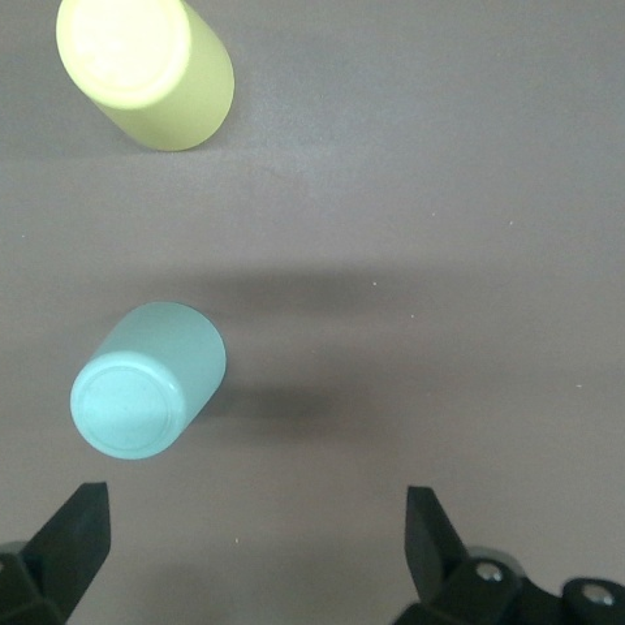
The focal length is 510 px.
If one arm comes in from the left edge of the photo and another from the right, which arm is farther from the yellow cup at x=146, y=59, right or left?
Right
Suppose two copies of the yellow cup at x=146, y=59 slid sideways at the same speed in opposite directions. Which way, right or left, is the one that exits the photo last going?
Right
If someone blew on the small light blue plastic cup at x=155, y=370 from the side facing away from the middle of the photo, which way would it drift in the image, left or right?
Right
Which way must the camera pan, right or left, for the small light blue plastic cup at x=155, y=370 to leave the frame without ever passing the middle?
Right
